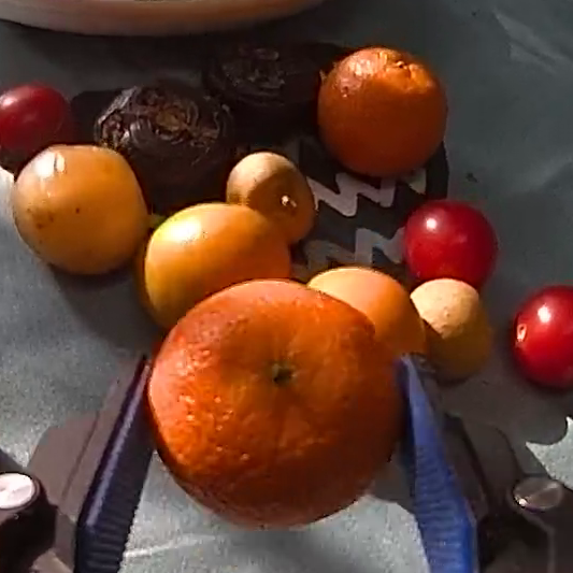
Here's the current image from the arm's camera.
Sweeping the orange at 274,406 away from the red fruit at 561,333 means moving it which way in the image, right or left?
Left.
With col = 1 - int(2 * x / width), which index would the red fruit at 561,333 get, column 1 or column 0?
Column 0.
